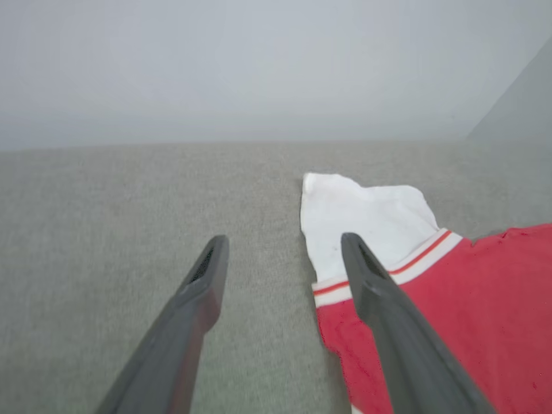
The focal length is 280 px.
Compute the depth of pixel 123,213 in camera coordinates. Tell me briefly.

Pixel 123,213 appears at a camera distance of 25.4 centimetres.

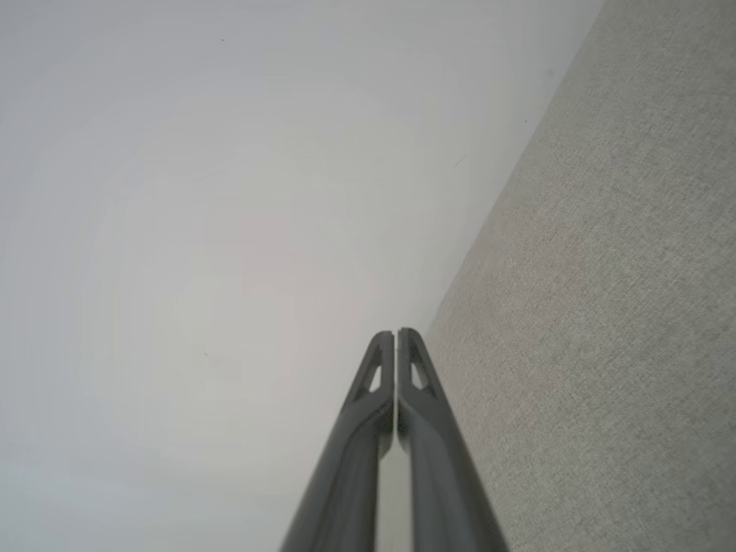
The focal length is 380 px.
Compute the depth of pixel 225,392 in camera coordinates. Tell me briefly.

Pixel 225,392 appears at a camera distance of 76.5 centimetres.

